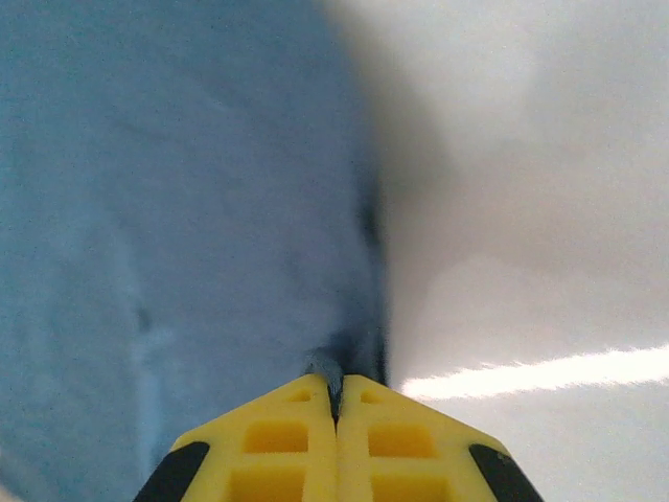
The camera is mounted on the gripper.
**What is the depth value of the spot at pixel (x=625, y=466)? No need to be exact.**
13 cm

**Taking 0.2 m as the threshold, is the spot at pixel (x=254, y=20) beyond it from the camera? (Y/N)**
N

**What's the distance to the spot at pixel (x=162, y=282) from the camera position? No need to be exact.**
20 cm

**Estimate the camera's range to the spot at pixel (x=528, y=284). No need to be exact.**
12 cm

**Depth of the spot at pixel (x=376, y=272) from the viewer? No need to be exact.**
15 cm

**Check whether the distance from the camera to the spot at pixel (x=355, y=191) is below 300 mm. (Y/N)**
Y

